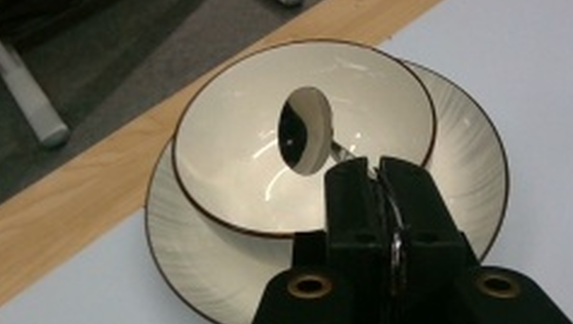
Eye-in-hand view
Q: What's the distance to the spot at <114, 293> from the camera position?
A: 11.0 inches.
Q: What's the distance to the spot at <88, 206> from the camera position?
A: 13.8 inches.
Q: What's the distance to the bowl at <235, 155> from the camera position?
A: 10.4 inches.
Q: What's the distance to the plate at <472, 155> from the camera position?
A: 10.2 inches.
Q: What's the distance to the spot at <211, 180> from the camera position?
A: 9.7 inches.
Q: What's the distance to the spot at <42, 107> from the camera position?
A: 54.8 inches.
